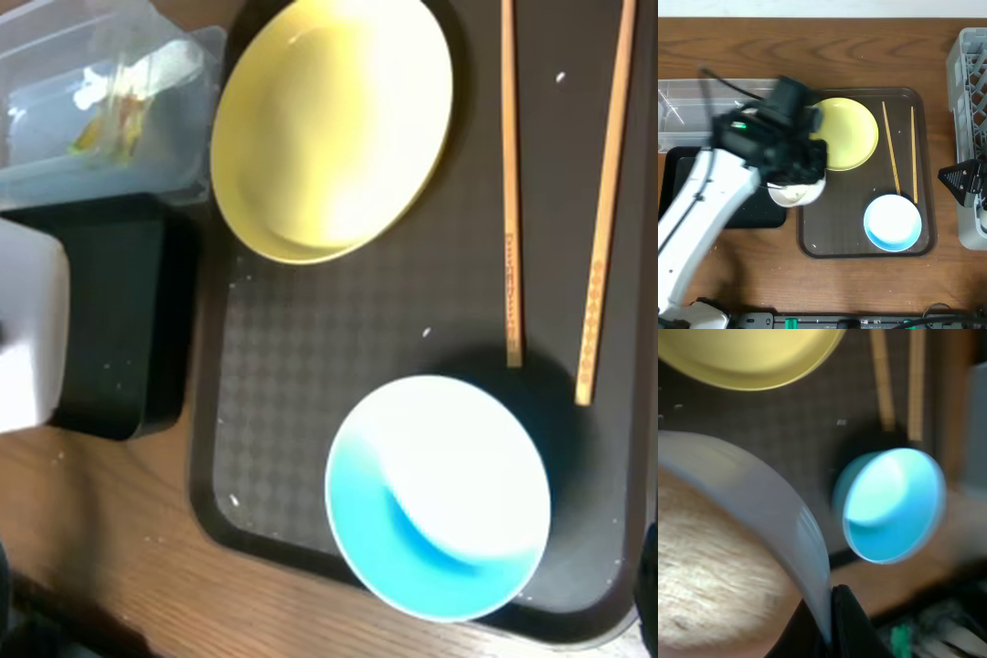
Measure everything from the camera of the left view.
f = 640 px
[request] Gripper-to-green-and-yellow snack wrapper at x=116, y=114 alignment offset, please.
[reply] Left by 0.129 m, then up by 0.039 m.
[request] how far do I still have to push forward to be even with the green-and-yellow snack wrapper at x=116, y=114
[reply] 0.370 m.
